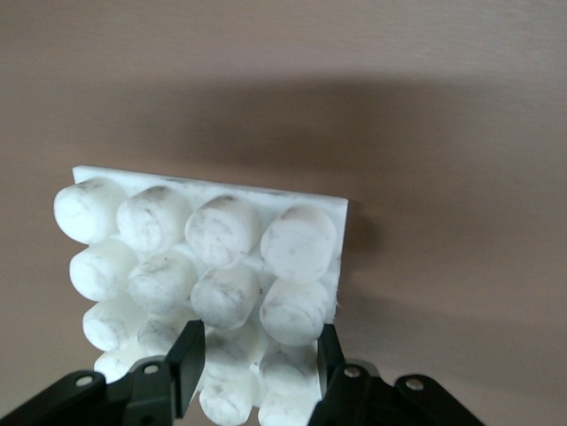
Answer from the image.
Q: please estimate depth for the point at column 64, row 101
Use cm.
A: 16.0 cm
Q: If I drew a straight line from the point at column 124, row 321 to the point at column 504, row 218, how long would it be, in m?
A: 0.163 m
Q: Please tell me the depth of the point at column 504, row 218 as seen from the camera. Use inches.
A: 4.9 in
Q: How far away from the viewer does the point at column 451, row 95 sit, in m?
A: 0.115 m
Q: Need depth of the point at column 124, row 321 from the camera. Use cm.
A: 15.4 cm
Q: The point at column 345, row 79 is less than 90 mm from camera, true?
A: no
